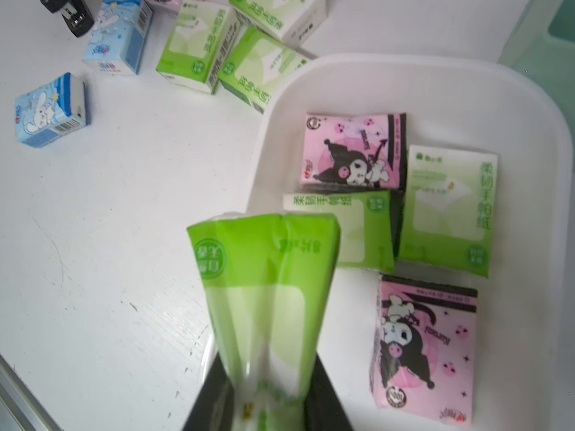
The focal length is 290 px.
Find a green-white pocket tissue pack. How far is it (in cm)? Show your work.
Position in the image: (446, 236)
Edge pixels: (443, 266), (454, 149)
Apparent span = sqrt((454 - 443)^2 + (266 - 149)^2) = 118 px
Physical span: about 7.1 cm
Depth = focal length * physical span / apparent span = 290 * 7.1 / 118 = 17.4 cm
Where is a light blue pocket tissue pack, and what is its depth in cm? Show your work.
Position in the image: (120, 27)
Edge pixels: (93, 26), (144, 40)
Apparent span = sqrt((144 - 93)^2 + (40 - 26)^2) = 53 px
Physical span: about 5.4 cm
Depth = focal length * physical span / apparent span = 290 * 5.4 / 53 = 29.5 cm
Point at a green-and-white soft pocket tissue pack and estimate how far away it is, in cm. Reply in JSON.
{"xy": [271, 300], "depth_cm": 7.8}
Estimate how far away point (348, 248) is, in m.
0.192
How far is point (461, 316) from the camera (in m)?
0.167
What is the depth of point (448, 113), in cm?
19.5
